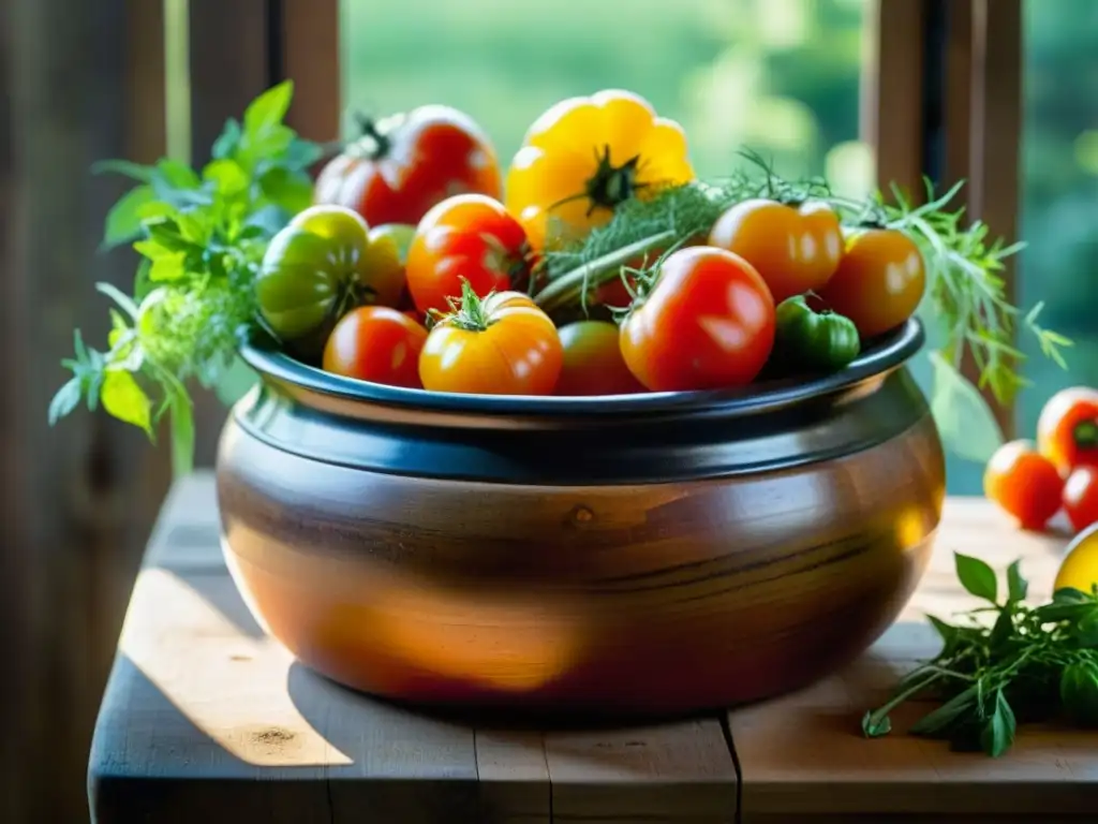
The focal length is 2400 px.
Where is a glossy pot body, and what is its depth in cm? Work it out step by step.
Pixel: (580, 536)
Endpoints: (223, 542), (936, 525)
Apparent size = √((936 - 223)² + (542 - 525)²) = 713 px
Physical size ≈ 30.1 cm
Depth = focal length · physical size / apparent size = 2400 · 30.1 / 713 = 101.3 cm
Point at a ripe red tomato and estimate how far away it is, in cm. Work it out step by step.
Pixel: (410, 165)
Endpoints: (315, 191), (491, 145)
Apparent size = √((491 - 315)² + (191 - 145)²) = 182 px
Physical size ≈ 9.2 cm
Depth = focal length · physical size / apparent size = 2400 · 9.2 / 182 = 121.3 cm
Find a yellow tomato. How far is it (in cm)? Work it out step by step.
Pixel: (591, 165)
Endpoints: (507, 209), (672, 121)
Apparent size = √((672 - 507)² + (209 - 121)²) = 187 px
Physical size ≈ 9.0 cm
Depth = focal length · physical size / apparent size = 2400 · 9.0 / 187 = 115.5 cm
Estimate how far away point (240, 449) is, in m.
1.087
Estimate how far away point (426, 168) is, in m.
1.209
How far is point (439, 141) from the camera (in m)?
1.210
